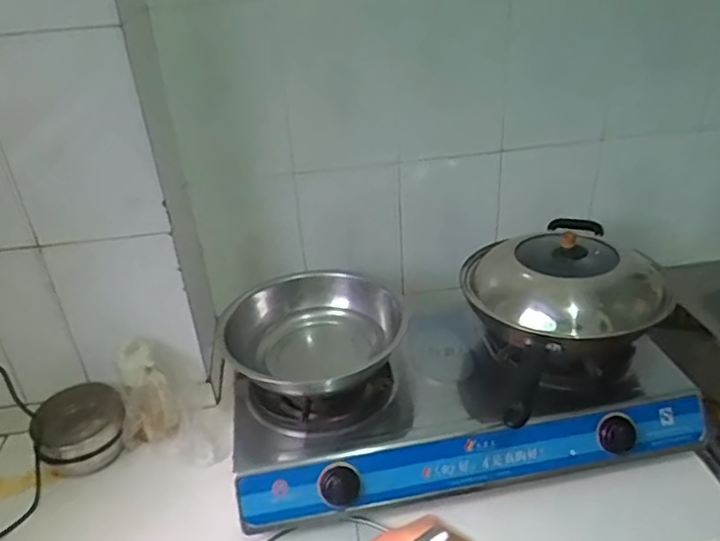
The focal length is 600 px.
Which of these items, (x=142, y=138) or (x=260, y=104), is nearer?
(x=142, y=138)

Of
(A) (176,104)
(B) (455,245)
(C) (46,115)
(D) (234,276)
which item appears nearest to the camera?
(C) (46,115)

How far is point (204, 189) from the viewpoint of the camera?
3.767ft

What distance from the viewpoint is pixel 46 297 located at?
970 mm

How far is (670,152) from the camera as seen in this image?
1.213 m

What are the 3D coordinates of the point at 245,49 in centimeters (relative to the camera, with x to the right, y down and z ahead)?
(-19.0, -36.4, 98.9)

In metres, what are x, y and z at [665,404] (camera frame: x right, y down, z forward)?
(0.462, 0.202, 0.905)

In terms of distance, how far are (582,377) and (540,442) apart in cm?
13.5

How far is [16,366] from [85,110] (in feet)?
1.536

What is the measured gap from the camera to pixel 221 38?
97.9cm

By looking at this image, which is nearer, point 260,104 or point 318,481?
point 318,481

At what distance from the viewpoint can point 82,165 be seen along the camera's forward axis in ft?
2.864

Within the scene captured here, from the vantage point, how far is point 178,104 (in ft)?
3.438

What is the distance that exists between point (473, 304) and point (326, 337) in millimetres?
262

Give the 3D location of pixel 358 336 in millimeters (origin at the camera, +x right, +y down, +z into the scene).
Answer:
(-3, 113, 1034)

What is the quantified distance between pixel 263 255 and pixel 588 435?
0.706 meters

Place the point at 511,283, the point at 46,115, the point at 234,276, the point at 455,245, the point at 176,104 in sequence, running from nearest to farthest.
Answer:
the point at 46,115
the point at 511,283
the point at 176,104
the point at 234,276
the point at 455,245

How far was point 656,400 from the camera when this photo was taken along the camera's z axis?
2.995ft

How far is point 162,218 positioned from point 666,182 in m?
1.049

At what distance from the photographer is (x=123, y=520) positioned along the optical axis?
3.231 ft

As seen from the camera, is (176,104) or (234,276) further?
(234,276)

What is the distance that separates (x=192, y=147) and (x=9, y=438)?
2.031 ft

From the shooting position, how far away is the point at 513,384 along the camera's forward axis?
98.1cm
